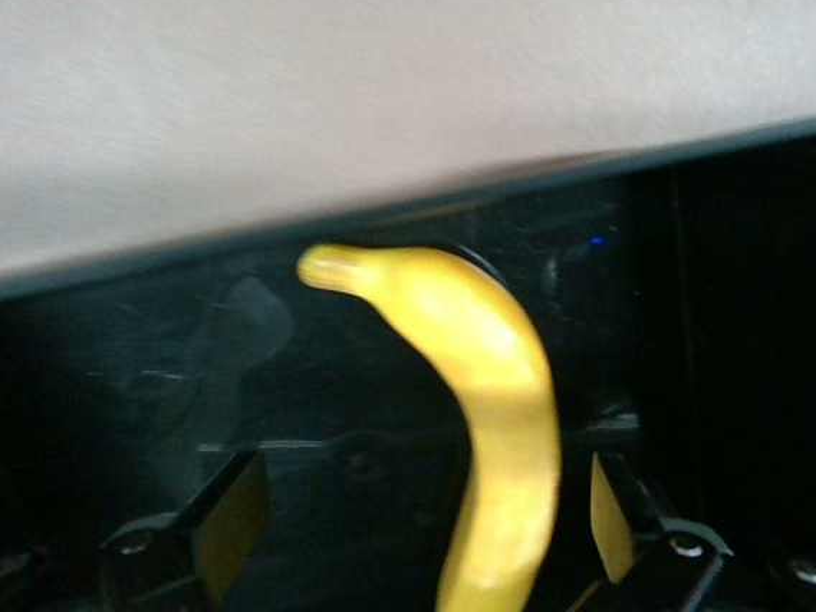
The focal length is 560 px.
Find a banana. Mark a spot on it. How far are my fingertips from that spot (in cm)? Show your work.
Where the fingertips would meet: pixel (429, 483), depth ≈ 16.4 cm
Banana: pixel (497, 424), depth ≈ 17.8 cm
Forward = object depth - fingertip depth = 17.8 - 16.4 = 1.4 cm
Right of the fingertips ≈ 2.1 cm
Down from the fingertips ≈ -1.4 cm
Total distance = sqrt(forward^2 + right^2 + down^2) = sqrt(1.4^2 + 2.1^2 + (-1.4)^2) = 2.9 cm
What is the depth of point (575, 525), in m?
0.247
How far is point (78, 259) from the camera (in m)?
0.215
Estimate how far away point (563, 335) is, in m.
0.227
